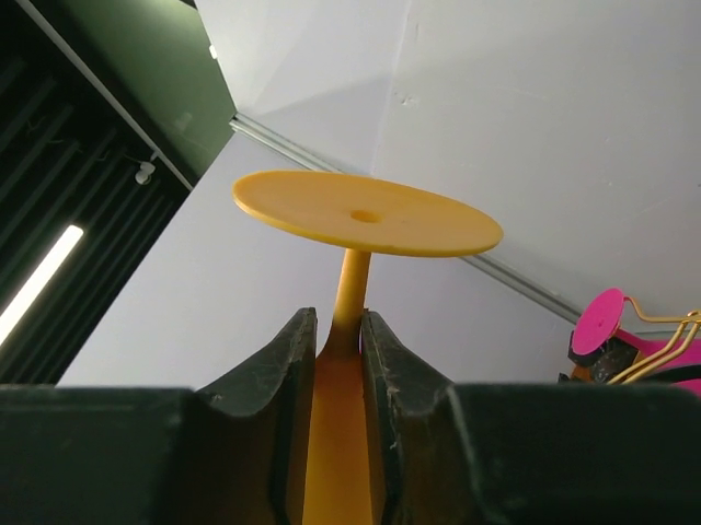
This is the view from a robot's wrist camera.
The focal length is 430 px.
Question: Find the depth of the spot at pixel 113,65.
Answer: Roughly 1.92 m.

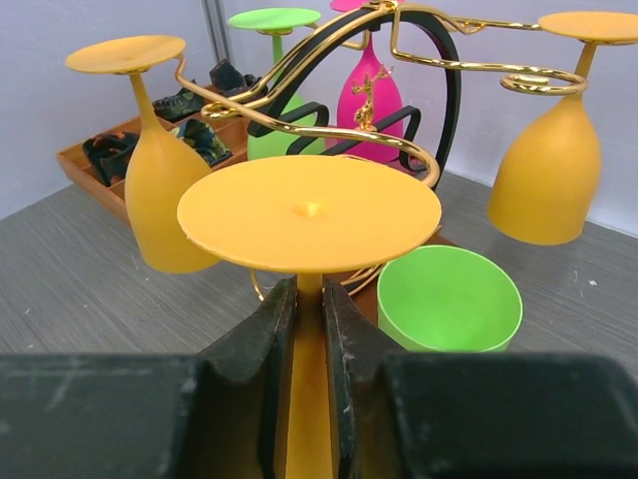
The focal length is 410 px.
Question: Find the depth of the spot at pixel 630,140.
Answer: Roughly 0.47 m.

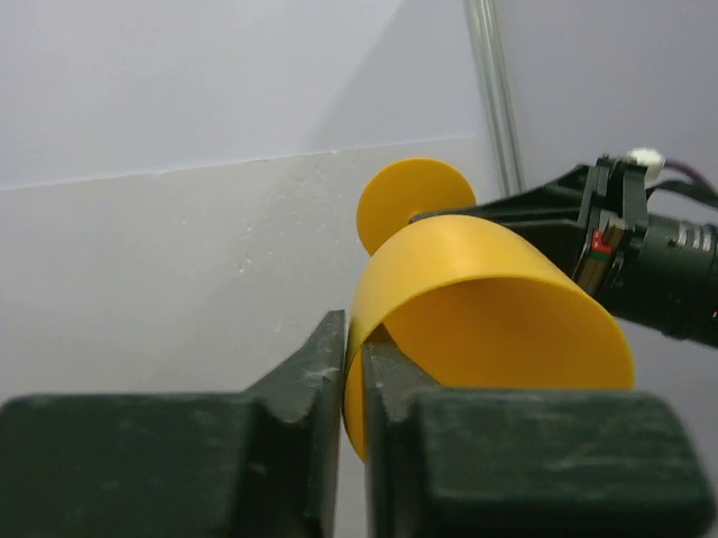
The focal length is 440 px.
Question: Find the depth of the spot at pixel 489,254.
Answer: Roughly 0.12 m.

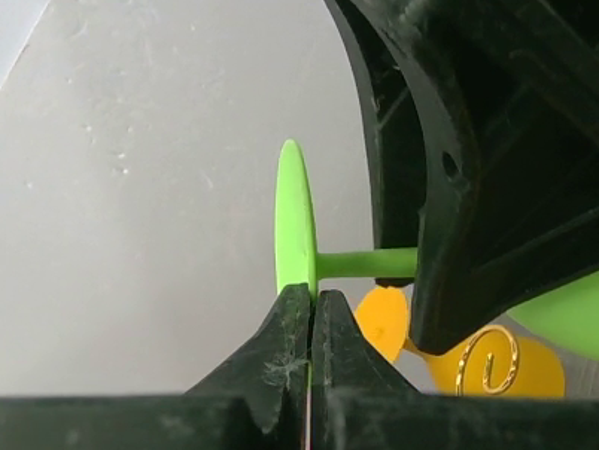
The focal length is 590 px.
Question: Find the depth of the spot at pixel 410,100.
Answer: Roughly 0.15 m.

